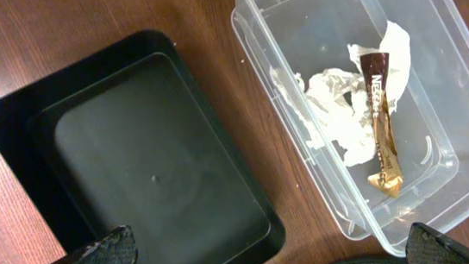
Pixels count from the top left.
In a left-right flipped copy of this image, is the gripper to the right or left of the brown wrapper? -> right
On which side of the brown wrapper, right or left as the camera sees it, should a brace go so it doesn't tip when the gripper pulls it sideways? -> left
